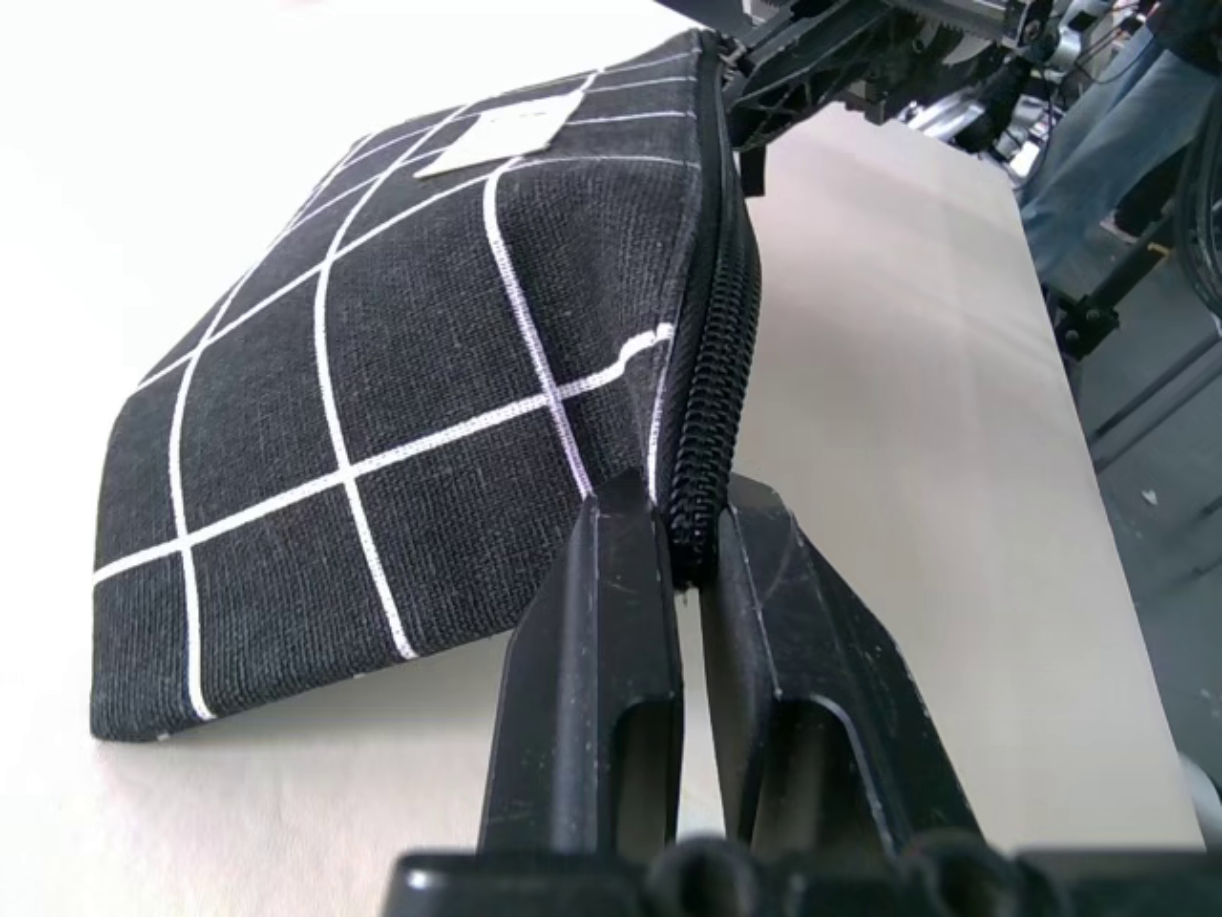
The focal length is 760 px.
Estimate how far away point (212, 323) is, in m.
0.187
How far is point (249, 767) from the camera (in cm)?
14.8
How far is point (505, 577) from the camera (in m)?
0.117
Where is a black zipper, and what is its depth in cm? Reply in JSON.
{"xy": [715, 339], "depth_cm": 10.0}
